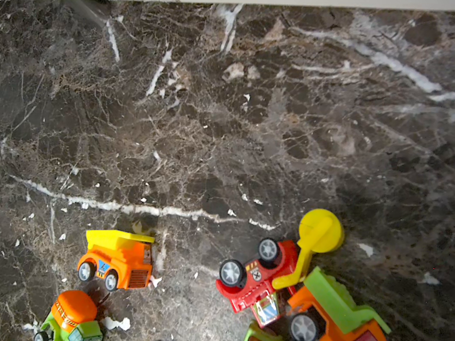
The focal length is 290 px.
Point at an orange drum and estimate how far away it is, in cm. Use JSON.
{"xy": [76, 306], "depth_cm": 21.6}
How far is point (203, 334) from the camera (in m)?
0.186
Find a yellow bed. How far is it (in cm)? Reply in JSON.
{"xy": [111, 237], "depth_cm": 19.8}
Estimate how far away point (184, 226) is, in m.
0.205
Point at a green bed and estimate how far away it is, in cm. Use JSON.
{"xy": [347, 323], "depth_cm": 12.7}
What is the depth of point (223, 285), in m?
0.155
